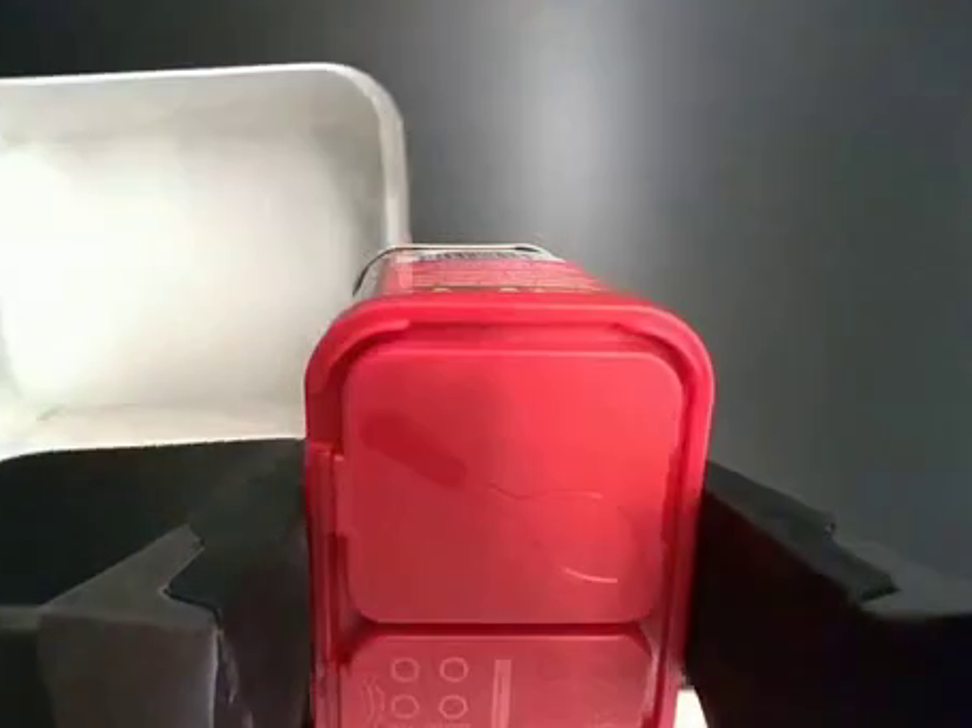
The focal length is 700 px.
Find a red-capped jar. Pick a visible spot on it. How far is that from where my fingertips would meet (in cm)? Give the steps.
Where the fingertips would meet: pixel (489, 466), depth ≈ 10.9 cm
Red-capped jar: pixel (503, 502), depth ≈ 7.9 cm
Ahead = object depth - fingertip depth = 7.9 - 10.9 = -3.0 cm
Right of the fingertips ≈ -0.1 cm
Down from the fingertips ≈ -0.1 cm
Distance = sqrt(ahead^2 + right^2 + down^2) = sqrt((-3.0)^2 + (-0.1)^2 + (-0.1)^2) = 3.0 cm
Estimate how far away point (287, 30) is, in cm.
31.4
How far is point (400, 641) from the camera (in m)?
0.083
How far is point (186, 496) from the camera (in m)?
0.344
